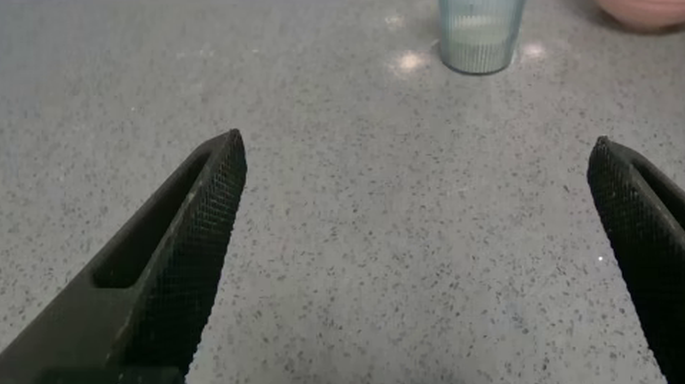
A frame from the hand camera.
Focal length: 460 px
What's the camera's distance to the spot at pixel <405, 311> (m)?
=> 0.282
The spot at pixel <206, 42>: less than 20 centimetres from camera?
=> No.
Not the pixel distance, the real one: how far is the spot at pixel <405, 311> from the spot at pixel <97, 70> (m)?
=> 0.434
